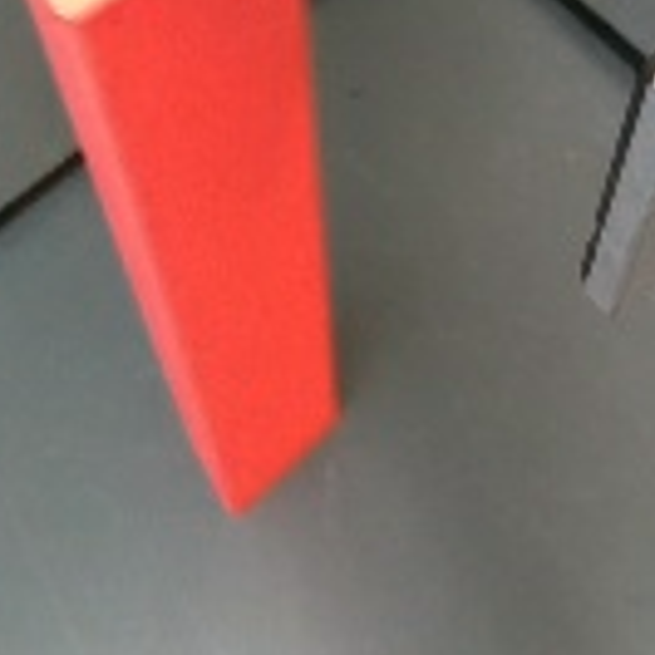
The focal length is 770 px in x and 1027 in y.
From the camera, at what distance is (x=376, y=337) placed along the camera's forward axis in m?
0.26

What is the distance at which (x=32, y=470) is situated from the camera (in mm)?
248

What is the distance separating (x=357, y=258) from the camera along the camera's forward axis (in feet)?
0.89

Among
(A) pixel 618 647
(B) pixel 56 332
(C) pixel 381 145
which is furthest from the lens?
(C) pixel 381 145

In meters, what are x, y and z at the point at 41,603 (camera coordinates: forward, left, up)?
(0.232, 0.081, -0.058)

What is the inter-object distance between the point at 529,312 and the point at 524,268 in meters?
0.01

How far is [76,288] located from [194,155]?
5.90 inches

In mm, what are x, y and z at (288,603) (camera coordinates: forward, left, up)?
(227, 11, -58)

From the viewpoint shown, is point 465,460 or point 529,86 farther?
point 529,86

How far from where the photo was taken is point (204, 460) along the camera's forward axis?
0.23m

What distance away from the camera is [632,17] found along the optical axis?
0.29 metres

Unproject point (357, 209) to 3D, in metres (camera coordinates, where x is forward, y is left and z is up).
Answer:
(0.279, -0.011, 0.032)

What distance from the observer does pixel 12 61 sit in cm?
27.1

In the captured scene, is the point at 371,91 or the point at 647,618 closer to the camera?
the point at 647,618

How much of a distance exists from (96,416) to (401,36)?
0.532ft

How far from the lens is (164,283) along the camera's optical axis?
15.2 cm

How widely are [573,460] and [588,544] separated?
0.78 inches

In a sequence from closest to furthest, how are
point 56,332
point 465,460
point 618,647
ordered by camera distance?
point 618,647 → point 465,460 → point 56,332

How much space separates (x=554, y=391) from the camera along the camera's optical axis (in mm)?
247

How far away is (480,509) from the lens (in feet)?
0.77

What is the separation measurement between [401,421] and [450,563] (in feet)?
0.12

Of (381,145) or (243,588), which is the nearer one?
(243,588)
